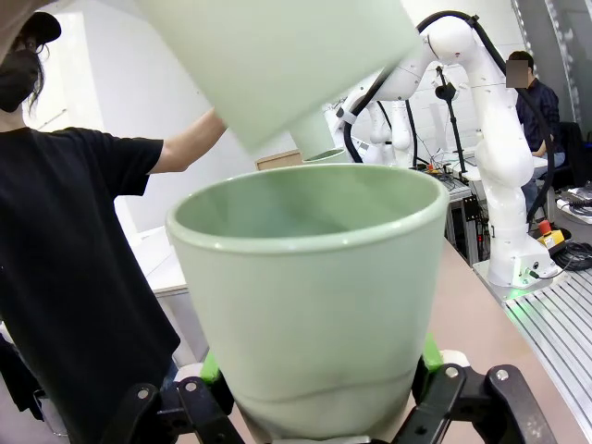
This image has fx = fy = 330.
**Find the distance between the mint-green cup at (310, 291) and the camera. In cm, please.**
6.8

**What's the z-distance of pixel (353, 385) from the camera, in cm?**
8.6

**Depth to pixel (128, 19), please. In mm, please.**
1967

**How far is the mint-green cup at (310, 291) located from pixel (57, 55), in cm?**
248.2

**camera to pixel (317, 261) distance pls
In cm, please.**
6.5

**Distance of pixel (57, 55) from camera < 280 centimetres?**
Yes

